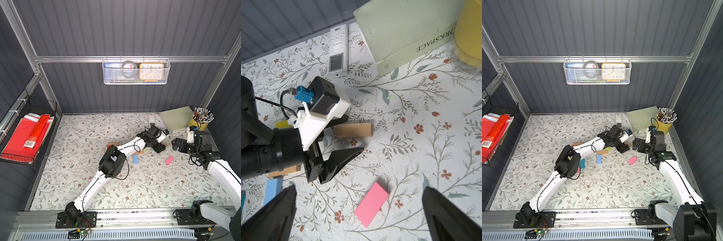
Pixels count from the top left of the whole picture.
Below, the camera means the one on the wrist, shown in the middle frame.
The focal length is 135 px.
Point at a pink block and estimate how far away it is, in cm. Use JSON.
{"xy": [371, 203], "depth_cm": 22.3}
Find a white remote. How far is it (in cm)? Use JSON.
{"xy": [337, 52], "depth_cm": 35.3}
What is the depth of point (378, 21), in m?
0.309
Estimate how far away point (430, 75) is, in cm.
27.5
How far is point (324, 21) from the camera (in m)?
0.441
